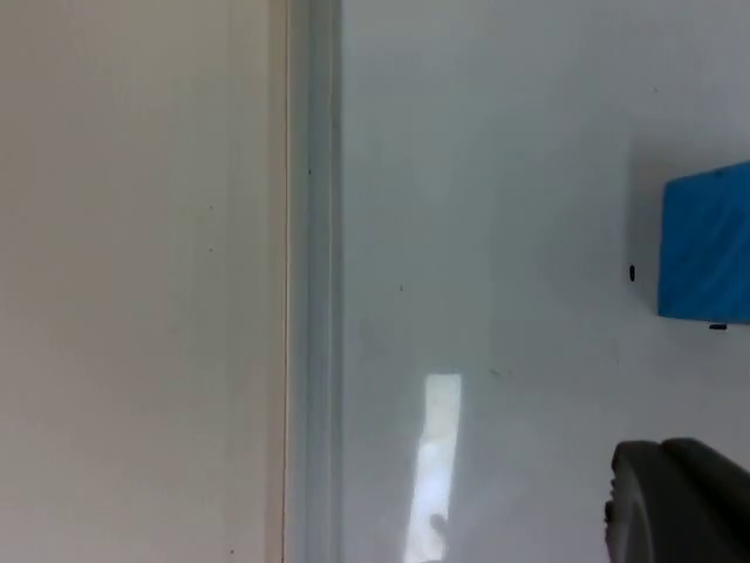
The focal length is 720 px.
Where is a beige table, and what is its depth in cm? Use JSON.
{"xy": [128, 283], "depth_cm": 21.6}
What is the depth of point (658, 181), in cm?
27.2
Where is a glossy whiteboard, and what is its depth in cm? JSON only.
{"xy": [491, 233], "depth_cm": 25.1}
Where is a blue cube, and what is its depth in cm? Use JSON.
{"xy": [708, 244], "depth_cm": 23.9}
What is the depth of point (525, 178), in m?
0.257
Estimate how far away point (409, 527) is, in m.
0.235
